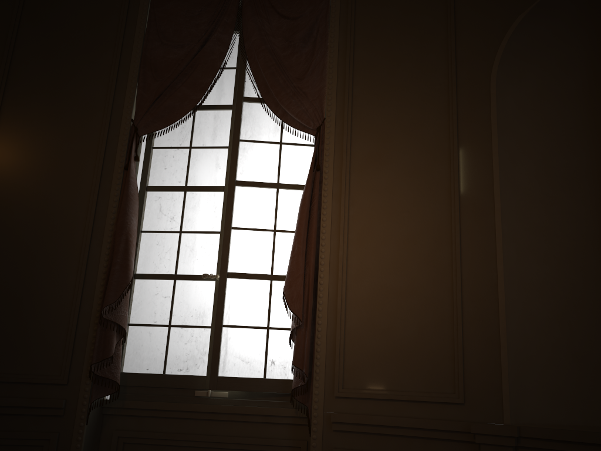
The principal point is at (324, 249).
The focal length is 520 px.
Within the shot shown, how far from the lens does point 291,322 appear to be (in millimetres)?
3247

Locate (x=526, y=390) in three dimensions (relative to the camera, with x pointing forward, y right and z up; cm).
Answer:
(256, 100, -69)

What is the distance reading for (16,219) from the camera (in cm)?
319

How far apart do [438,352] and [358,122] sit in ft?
4.86

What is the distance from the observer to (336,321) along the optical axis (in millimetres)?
2961

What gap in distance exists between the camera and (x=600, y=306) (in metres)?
2.69

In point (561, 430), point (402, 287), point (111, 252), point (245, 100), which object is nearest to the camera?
point (561, 430)

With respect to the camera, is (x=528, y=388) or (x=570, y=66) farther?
(x=570, y=66)

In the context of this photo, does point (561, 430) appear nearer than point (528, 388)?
Yes

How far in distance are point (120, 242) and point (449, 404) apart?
2.08 meters

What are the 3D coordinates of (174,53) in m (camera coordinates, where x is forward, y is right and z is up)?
(3.57, -1.03, 1.34)

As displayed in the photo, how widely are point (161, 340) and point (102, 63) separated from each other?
75.7 inches

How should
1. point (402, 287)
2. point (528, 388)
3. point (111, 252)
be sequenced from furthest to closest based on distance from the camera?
point (111, 252) > point (402, 287) > point (528, 388)

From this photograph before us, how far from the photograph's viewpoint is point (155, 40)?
143 inches

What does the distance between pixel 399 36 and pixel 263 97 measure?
96cm

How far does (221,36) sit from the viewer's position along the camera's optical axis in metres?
3.63

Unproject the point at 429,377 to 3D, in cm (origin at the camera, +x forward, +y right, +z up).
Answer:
(268, 54, -66)

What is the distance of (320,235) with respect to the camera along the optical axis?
3122 millimetres

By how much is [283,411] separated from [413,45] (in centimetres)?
237

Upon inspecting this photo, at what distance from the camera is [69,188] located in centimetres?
330

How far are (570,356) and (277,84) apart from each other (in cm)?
240

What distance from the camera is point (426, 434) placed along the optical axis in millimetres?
2591

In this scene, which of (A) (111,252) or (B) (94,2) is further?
(B) (94,2)
